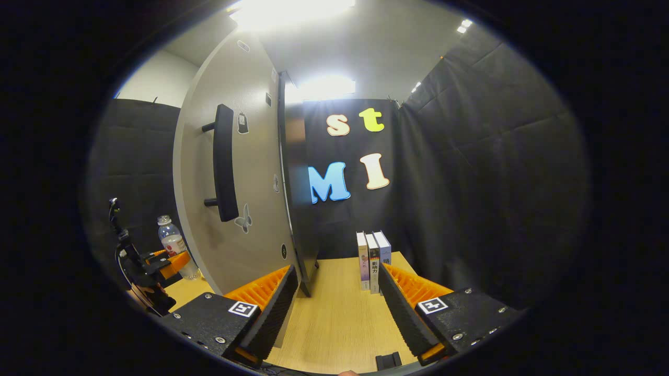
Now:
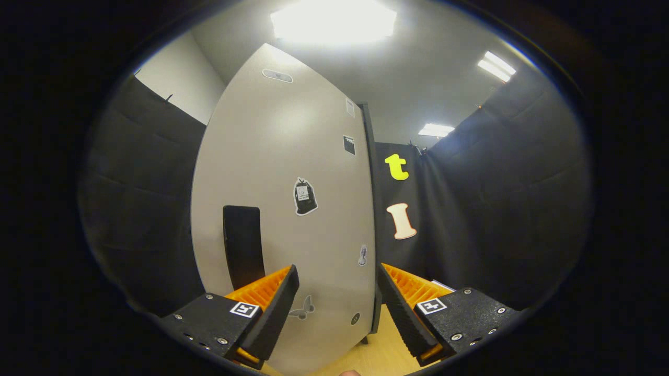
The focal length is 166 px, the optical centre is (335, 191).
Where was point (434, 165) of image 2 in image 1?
[410, 116]
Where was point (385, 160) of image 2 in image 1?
[360, 113]
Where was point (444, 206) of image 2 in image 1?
[419, 156]
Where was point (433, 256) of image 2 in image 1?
[407, 206]
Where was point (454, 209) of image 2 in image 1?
[428, 158]
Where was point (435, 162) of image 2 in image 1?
[411, 113]
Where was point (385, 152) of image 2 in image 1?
[360, 107]
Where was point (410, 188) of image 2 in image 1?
[385, 139]
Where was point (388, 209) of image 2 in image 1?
[361, 159]
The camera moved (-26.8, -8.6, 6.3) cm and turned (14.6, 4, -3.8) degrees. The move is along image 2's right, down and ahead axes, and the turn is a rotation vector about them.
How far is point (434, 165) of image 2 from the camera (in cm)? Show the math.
In image 1: (410, 116)
Lens distortion: too large to triangulate
Estimated depth ≈ 113.3 cm
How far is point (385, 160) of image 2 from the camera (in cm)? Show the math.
In image 1: (360, 113)
Lens distortion: too large to triangulate
Estimated depth ≈ 131.3 cm
